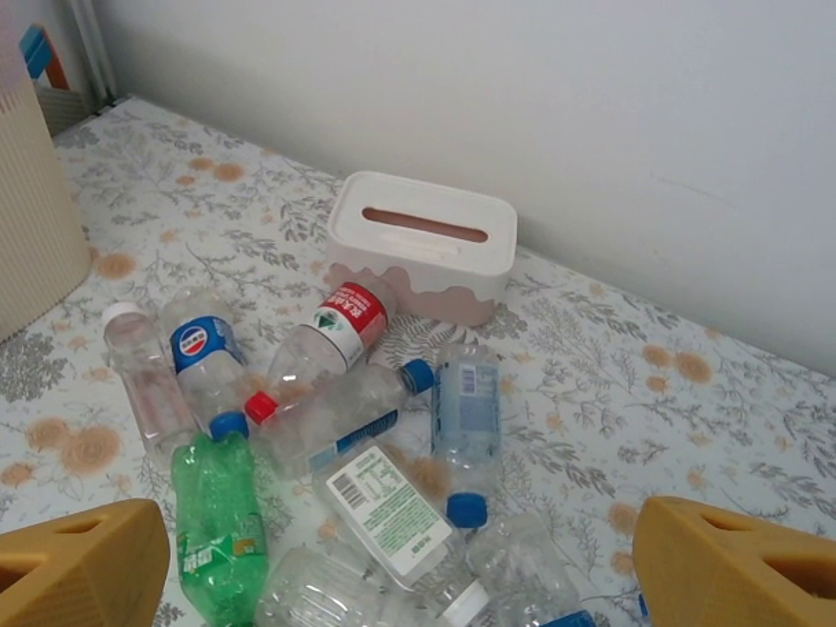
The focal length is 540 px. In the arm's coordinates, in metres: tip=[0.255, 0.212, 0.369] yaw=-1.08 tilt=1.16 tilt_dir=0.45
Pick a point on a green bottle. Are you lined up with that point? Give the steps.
Green bottle: pixel (220, 532)
Where the gripper would land if lowered vertically: below the image
Error right in the image ≈ -0.096 m
Error up in the image ≈ 0.100 m
Image right, in the arm's axes = (cos(yaw), sin(yaw)) = (cos(-1.08), sin(-1.08)) = (0.471, -0.882)
Image up, in the arm's axes = (-sin(yaw), cos(yaw)) = (0.882, 0.471)
Move = error right × image right + error up × image up = -0.096 × (0.471, -0.882) + 0.100 × (0.882, 0.471) = (0.043, 0.132) m
Goal = tip + move = (0.255, 0.212) + (0.043, 0.132) = (0.298, 0.344) m
Distance to move = √(0.043² + 0.132²) = 0.139 m
Lined up (within 0.02 m)? 0.139 ≥ 0.02, so no
